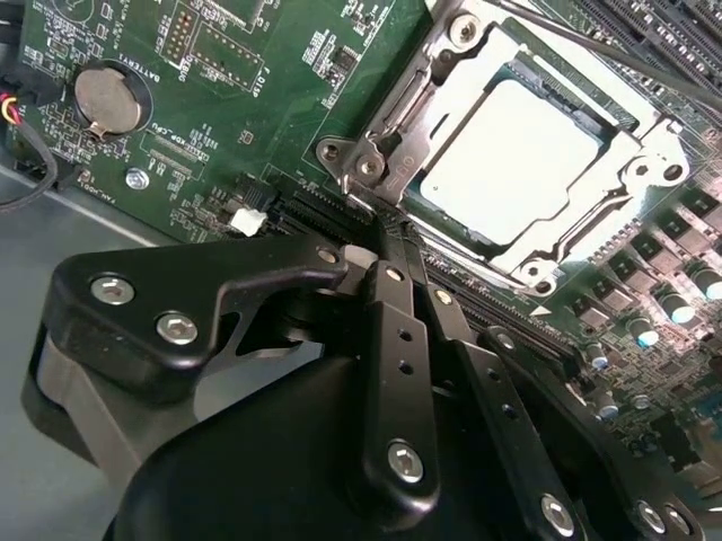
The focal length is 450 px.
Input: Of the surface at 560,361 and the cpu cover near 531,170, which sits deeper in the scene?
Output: the surface at 560,361
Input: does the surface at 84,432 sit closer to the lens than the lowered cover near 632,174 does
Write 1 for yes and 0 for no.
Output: 1
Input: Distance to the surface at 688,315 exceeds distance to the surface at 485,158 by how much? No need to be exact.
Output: 27mm
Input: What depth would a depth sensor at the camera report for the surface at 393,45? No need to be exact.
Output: 127mm
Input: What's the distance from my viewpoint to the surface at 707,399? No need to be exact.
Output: 195mm
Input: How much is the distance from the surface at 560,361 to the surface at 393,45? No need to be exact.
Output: 138mm
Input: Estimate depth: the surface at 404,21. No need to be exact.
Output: 123mm
